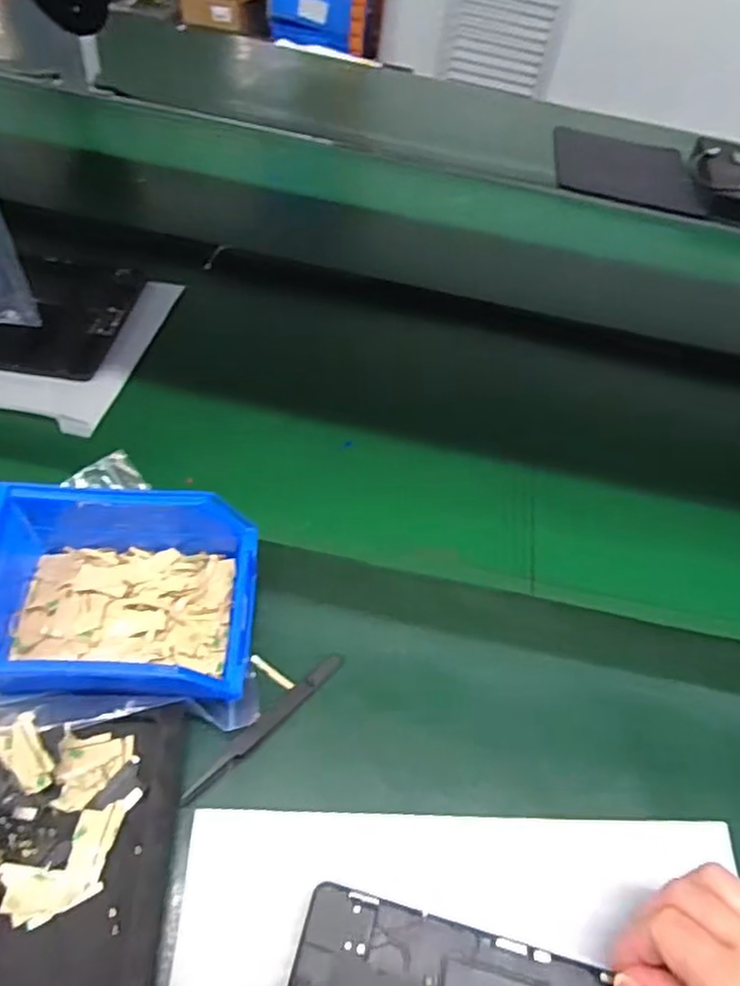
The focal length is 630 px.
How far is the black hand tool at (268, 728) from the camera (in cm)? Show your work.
Edge pixels: (181, 803), (341, 657)
Real size across the view ≈ 12.3 cm
Size in pixels = √((341 − 181)² + (803 − 657)²) = 217 px
Depth = focal length × real size / size in pixels = 630 × 12.3 / 217 = 35.7 cm
